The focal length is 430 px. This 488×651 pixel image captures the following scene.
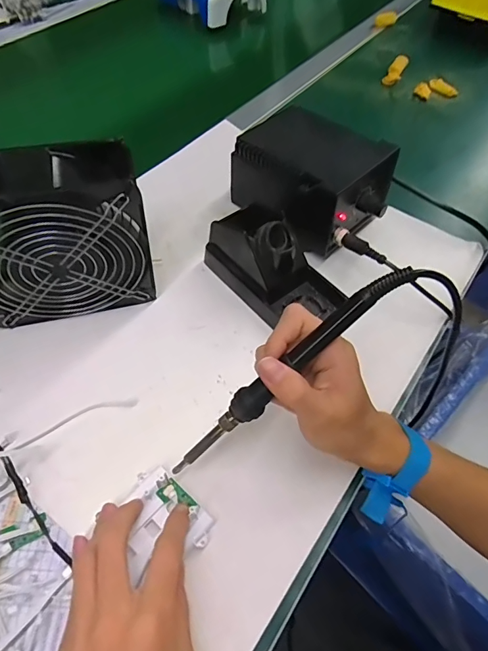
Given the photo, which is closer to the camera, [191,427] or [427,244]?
[191,427]

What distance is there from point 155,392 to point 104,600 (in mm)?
168

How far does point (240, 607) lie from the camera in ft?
0.96

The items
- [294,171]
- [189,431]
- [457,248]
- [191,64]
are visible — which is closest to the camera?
[189,431]

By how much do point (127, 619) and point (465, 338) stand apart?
1.879 ft

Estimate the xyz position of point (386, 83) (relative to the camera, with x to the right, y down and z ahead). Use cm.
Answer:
(22.6, -38.5, 68.2)

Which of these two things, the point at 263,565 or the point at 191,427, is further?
the point at 191,427

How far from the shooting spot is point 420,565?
46.2 cm

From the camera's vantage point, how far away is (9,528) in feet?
0.99

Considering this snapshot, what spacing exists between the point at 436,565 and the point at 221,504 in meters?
0.28

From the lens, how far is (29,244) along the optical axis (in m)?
0.32

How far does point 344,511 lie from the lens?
32.5 centimetres

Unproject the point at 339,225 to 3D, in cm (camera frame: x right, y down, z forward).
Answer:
(10.0, -10.5, 44.9)

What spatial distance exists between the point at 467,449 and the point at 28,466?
2.705 ft

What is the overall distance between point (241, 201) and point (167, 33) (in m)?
0.51

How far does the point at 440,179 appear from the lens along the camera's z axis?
2.034 feet

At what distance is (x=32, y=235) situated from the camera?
31.6 cm

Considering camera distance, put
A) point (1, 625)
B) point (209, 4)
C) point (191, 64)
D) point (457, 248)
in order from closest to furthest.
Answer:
1. point (1, 625)
2. point (457, 248)
3. point (209, 4)
4. point (191, 64)

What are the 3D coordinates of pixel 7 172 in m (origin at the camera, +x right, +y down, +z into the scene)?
(-0.164, -0.106, 0.296)

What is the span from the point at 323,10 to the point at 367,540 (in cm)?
188.3

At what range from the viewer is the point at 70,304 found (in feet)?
1.27

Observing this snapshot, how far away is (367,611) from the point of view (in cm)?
72.6
